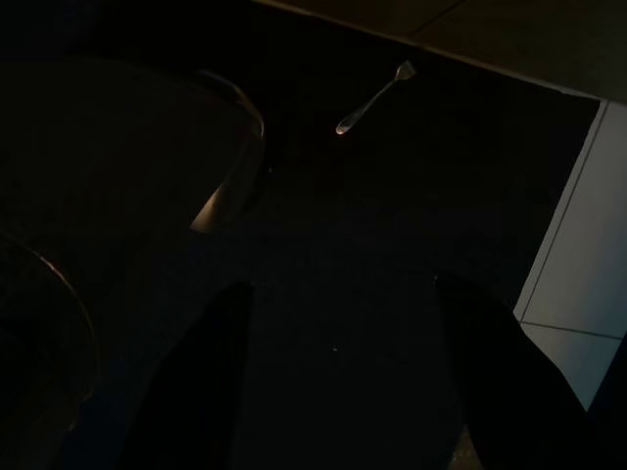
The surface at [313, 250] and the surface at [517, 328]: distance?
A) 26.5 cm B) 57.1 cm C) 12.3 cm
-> B) 57.1 cm
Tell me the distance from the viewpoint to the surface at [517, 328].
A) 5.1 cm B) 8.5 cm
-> B) 8.5 cm
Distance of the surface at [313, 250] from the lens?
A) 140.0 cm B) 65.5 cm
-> B) 65.5 cm
